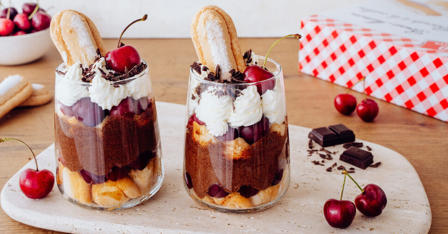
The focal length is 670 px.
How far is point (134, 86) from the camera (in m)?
0.49
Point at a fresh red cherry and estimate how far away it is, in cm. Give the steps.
Location: (124, 54)
Opposite edges: (115, 71), (145, 14)
Size in pixels = √((145 − 115)² + (71 − 14)²) = 64 px
True size ≈ 4.7 cm
Distance = focal length × true size ÷ size in pixels = 670 × 4.7 ÷ 64 = 49.2 cm
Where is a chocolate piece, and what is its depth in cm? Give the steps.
Location: (331, 135)
Opposite edges: (308, 136), (354, 134)
Size in pixels = √((354 − 308)² + (136 − 134)²) = 46 px
True size ≈ 4.3 cm
Distance = focal length × true size ÷ size in pixels = 670 × 4.3 ÷ 46 = 62.6 cm
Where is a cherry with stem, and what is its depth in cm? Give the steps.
Location: (339, 211)
Opposite edges: (338, 228), (344, 174)
Size in pixels = √((344 − 338)² + (228 − 174)²) = 54 px
True size ≈ 4.0 cm
Distance = focal length × true size ÷ size in pixels = 670 × 4.0 ÷ 54 = 49.6 cm
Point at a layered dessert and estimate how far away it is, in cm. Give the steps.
Location: (233, 122)
Opposite edges: (217, 7), (245, 211)
Size in pixels = √((245 − 217)² + (211 − 7)²) = 206 px
True size ≈ 15.0 cm
Distance = focal length × true size ÷ size in pixels = 670 × 15.0 ÷ 206 = 48.8 cm
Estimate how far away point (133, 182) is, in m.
0.52
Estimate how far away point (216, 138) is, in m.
0.48
